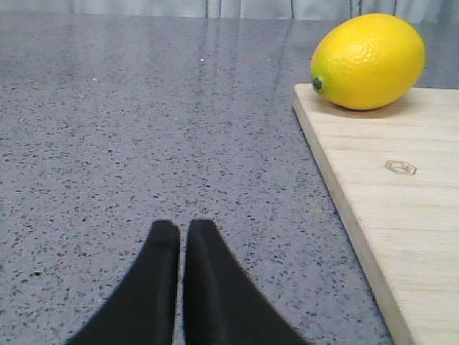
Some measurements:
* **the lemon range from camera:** 34.4 centimetres.
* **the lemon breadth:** 7.8 centimetres.
